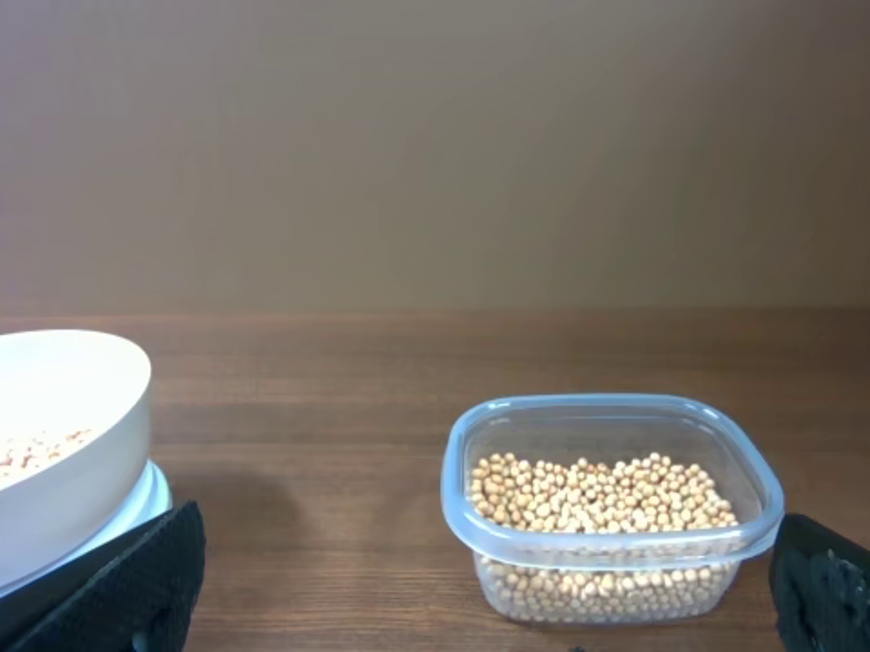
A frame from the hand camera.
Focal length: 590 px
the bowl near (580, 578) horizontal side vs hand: right
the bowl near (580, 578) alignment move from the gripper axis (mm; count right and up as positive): [41, -142]
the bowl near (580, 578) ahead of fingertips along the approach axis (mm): 121
